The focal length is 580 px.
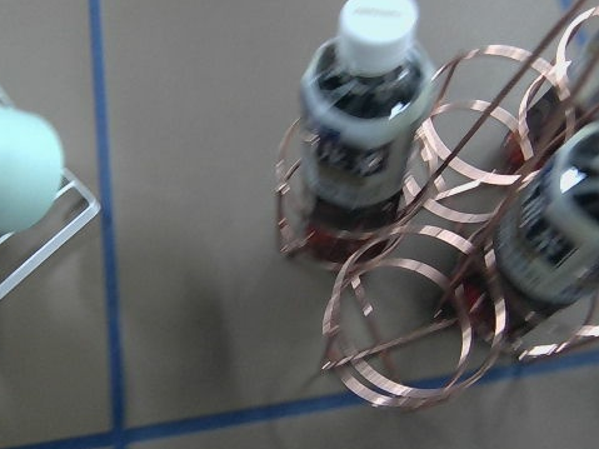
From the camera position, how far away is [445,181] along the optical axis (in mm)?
447

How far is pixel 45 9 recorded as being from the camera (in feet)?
1.648

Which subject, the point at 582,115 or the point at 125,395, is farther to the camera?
the point at 125,395

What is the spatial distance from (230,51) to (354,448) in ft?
1.069

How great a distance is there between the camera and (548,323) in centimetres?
41.4

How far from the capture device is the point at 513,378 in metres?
0.400

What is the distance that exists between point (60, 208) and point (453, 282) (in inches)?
11.56

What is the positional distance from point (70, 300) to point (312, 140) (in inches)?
9.00

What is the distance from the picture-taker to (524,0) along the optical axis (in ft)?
1.696

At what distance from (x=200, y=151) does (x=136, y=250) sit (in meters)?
0.093

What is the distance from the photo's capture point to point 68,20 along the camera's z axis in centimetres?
49.9

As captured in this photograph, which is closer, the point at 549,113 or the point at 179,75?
the point at 549,113

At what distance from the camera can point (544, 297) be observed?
312 millimetres

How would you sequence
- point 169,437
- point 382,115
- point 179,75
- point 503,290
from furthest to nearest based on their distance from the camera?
point 179,75 > point 169,437 > point 503,290 > point 382,115

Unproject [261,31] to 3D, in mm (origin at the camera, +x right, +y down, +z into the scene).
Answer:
(-32, -164, 499)

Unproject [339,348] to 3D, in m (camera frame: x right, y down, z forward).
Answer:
(0.028, 0.086, 0.402)

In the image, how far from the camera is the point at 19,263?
416mm

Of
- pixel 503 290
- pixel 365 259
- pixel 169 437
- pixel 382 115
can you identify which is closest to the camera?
pixel 382 115

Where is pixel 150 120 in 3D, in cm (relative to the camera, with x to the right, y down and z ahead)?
(-12.0, -8.4, 46.4)

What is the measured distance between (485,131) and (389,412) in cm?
22.9

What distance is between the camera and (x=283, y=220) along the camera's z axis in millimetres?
434

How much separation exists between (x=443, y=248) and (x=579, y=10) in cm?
24.8

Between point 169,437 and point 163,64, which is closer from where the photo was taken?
point 169,437
